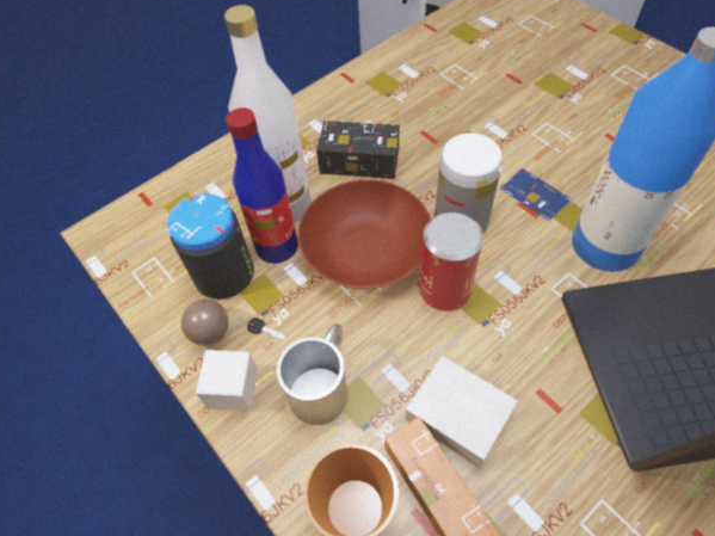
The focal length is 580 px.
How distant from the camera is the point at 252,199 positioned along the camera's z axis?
2.187ft

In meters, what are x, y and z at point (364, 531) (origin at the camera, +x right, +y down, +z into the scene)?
(0.007, 0.268, 0.586)

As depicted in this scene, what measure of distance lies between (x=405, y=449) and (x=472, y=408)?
0.085 meters

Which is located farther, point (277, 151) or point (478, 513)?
point (277, 151)

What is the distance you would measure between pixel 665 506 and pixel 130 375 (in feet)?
4.506

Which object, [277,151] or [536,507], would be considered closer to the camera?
[536,507]

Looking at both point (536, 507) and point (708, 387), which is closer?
point (536, 507)

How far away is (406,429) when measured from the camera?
23.87 inches

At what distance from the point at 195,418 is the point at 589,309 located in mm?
486

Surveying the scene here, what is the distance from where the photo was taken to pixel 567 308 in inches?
27.89

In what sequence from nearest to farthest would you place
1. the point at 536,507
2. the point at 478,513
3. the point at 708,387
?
the point at 478,513 < the point at 536,507 < the point at 708,387

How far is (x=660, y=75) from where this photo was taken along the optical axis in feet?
1.835

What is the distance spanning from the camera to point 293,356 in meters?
0.635

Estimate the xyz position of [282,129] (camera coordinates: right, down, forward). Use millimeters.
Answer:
(-88, -162, 674)

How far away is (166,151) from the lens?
206.3cm

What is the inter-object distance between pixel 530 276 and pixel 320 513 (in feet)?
1.289

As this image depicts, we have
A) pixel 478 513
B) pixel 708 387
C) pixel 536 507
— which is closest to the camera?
pixel 478 513

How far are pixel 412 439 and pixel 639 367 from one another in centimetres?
27.8

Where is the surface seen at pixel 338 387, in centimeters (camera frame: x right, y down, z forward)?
(-2.0, 12.4, 60.0)

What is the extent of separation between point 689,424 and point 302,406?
1.360 feet

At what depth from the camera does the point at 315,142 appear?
899 mm

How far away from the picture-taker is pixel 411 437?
601mm

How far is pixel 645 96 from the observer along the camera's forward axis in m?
0.568
